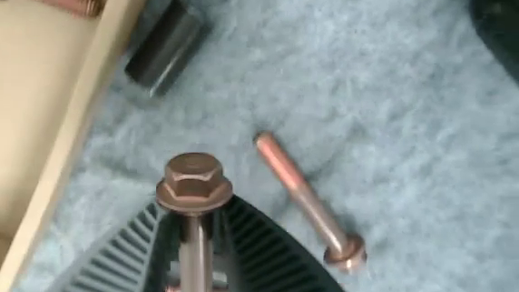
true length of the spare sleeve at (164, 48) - 3.5 cm
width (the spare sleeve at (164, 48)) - 1.8 cm
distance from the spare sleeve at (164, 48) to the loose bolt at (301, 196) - 8.7 cm
